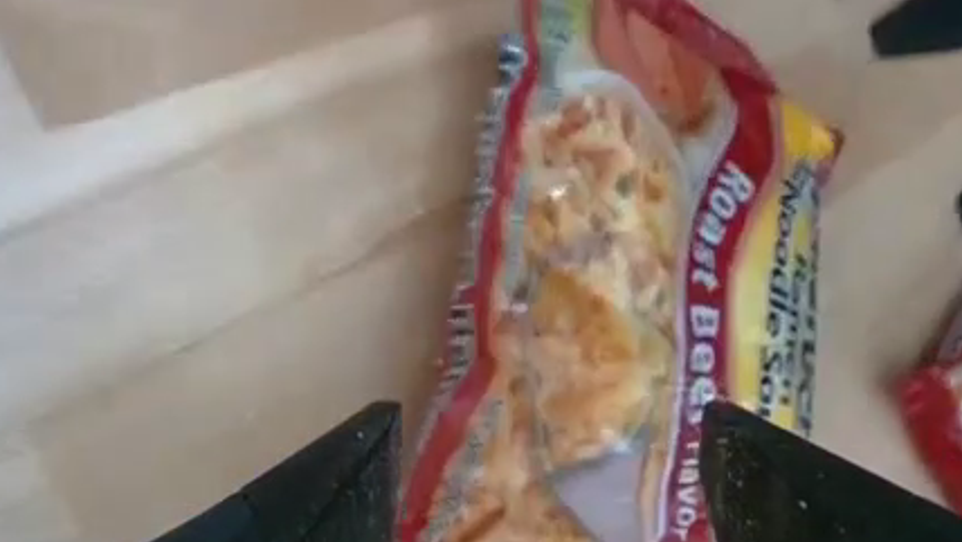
Forward distance along the gripper's pointing direction, fingertips to the packet at x=632, y=313 in m? Round it. about 0.04 m
Is the packet at x=632, y=313 leftwards compared to the claw? no
